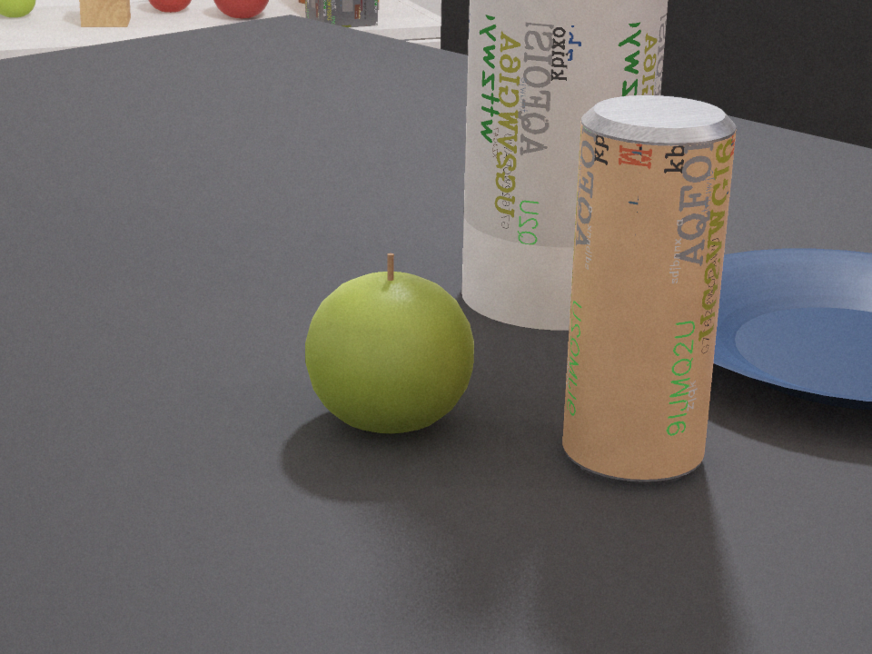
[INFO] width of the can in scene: 5.2 cm
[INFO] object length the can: 13.9 cm
